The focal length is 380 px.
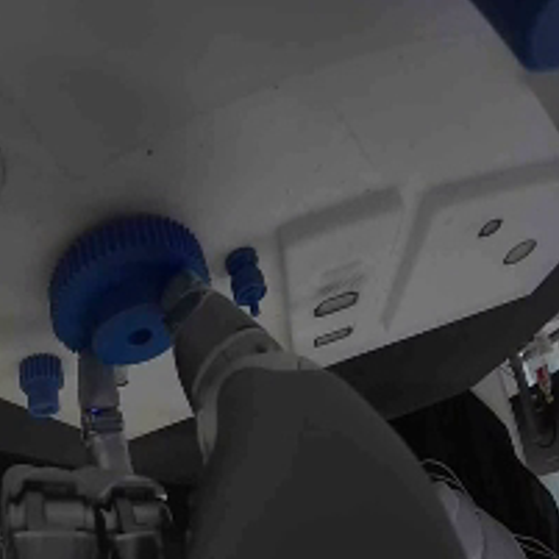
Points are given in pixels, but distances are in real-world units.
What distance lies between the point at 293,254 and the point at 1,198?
0.348ft

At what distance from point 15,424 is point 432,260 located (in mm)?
272

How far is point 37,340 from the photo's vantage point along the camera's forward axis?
0.462ft

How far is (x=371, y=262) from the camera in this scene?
17.7cm

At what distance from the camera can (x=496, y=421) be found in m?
1.423

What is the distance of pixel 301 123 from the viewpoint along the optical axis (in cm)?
11.6

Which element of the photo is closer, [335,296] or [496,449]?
[335,296]

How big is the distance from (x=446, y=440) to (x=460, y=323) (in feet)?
3.874

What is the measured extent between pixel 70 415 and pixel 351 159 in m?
0.208

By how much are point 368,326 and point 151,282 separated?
0.164 meters

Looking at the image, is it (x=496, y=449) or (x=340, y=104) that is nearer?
(x=340, y=104)

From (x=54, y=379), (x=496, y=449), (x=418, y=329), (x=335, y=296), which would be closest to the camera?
(x=54, y=379)

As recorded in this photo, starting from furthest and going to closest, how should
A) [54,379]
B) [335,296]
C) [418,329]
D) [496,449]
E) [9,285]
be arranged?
1. [496,449]
2. [418,329]
3. [335,296]
4. [54,379]
5. [9,285]

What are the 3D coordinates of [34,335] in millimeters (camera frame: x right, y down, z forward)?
(-104, 14, 138)

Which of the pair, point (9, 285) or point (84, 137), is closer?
point (84, 137)

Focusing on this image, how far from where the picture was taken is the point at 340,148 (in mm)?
129

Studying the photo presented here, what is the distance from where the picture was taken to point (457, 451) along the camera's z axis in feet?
4.286

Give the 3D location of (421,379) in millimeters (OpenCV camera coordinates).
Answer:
(182, 91, 461)

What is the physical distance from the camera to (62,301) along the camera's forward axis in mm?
117

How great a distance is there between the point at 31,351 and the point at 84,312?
4.9cm

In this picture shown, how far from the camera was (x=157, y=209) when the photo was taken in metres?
0.121

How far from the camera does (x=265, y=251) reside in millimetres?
159

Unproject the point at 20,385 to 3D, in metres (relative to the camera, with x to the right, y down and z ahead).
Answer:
(-0.120, 0.034, 0.143)
